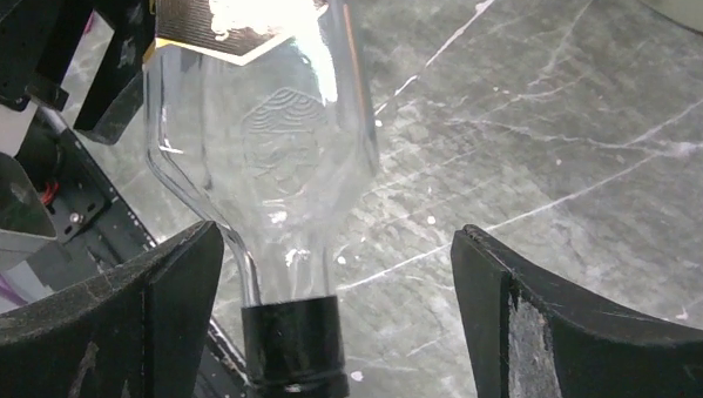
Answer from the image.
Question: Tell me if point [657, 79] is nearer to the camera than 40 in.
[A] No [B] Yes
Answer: B

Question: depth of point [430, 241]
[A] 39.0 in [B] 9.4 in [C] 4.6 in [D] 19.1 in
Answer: D

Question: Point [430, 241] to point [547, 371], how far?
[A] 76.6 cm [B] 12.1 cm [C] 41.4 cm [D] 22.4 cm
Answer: C

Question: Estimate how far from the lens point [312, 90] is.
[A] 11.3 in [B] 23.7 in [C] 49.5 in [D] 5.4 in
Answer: D

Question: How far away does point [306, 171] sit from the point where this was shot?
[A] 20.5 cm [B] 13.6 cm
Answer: B

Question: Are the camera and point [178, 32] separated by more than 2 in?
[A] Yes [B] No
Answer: A

